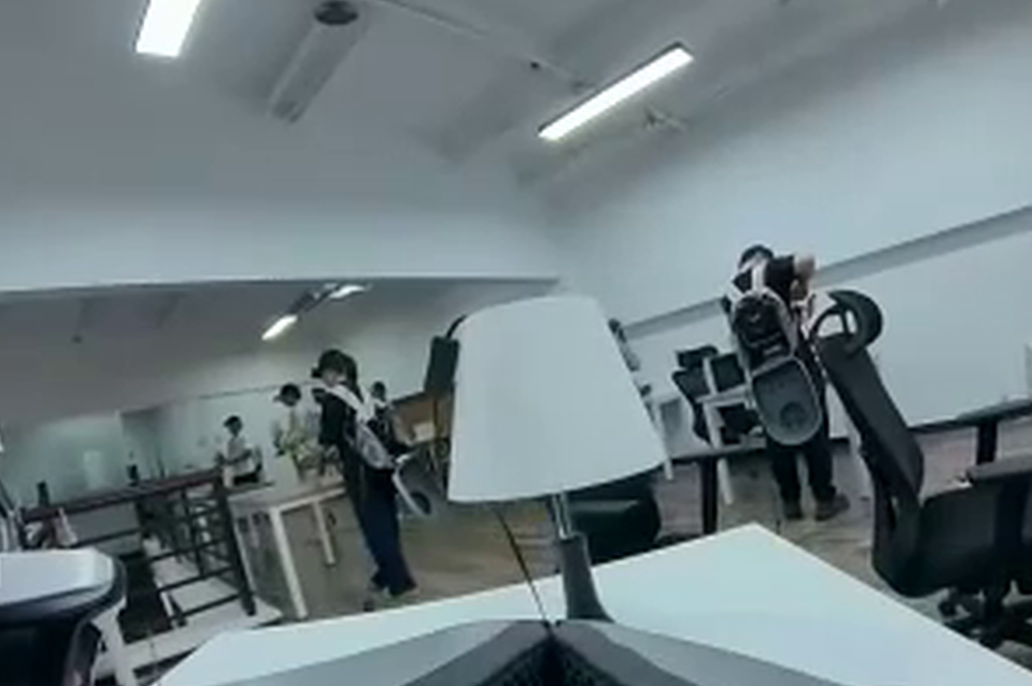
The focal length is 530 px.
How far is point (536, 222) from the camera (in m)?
5.296
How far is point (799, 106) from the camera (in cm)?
372.0
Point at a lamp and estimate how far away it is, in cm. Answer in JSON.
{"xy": [550, 411], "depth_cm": 44.7}
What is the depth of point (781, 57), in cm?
350.1
